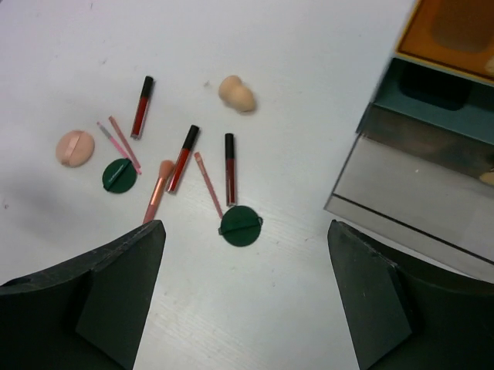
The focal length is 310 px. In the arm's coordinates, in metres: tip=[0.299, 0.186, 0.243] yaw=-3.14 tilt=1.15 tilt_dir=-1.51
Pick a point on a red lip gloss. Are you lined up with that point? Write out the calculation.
Red lip gloss: at (228, 136)
Spot straight below the gripper: (271, 255)
Error right in the image ≈ -0.054 m
Error up in the image ≈ 0.160 m
Image right, in the arm's axes = (cos(yaw), sin(yaw)) = (cos(-3.14), sin(-3.14)) = (-1.000, -0.002)
Image up, in the arm's axes = (-sin(yaw), cos(yaw)) = (0.002, -1.000)
Move = error right × image right + error up × image up = -0.054 × (-1.000, -0.002) + 0.160 × (0.002, -1.000) = (0.054, -0.160) m
Goal = tip + move = (0.299, 0.186) + (0.054, -0.160) = (0.353, 0.026) m
Length of the move = √(0.054² + (-0.160)²) = 0.169 m
Lined up (within 0.02 m)? 0.169 ≥ 0.02, so no
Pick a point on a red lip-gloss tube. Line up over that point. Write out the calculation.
Red lip-gloss tube: at (191, 138)
Spot straight below the gripper: (271, 255)
Error right in the image ≈ -0.109 m
Error up in the image ≈ 0.162 m
Image right, in the arm's axes = (cos(yaw), sin(yaw)) = (cos(-3.14), sin(-3.14)) = (-1.000, -0.002)
Image up, in the arm's axes = (-sin(yaw), cos(yaw)) = (0.002, -1.000)
Move = error right × image right + error up × image up = -0.109 × (-1.000, -0.002) + 0.162 × (0.002, -1.000) = (0.109, -0.162) m
Goal = tip + move = (0.299, 0.186) + (0.109, -0.162) = (0.408, 0.024) m
Length of the move = √(0.109² + (-0.162)²) = 0.195 m
Already lined up (within 0.02 m)? 0.195 ≥ 0.02, so no
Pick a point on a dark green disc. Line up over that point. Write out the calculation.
Dark green disc: at (241, 223)
Spot straight below the gripper: (271, 255)
Error right in the image ≈ -0.037 m
Error up in the image ≈ 0.041 m
Image right, in the arm's axes = (cos(yaw), sin(yaw)) = (cos(-3.14), sin(-3.14)) = (-1.000, -0.002)
Image up, in the arm's axes = (-sin(yaw), cos(yaw)) = (0.002, -1.000)
Move = error right × image right + error up × image up = -0.037 × (-1.000, -0.002) + 0.041 × (0.002, -1.000) = (0.037, -0.041) m
Goal = tip + move = (0.299, 0.186) + (0.037, -0.041) = (0.336, 0.145) m
Length of the move = √(0.037² + (-0.041)²) = 0.055 m
Already lined up (within 0.02 m)? 0.055 ≥ 0.02, so no
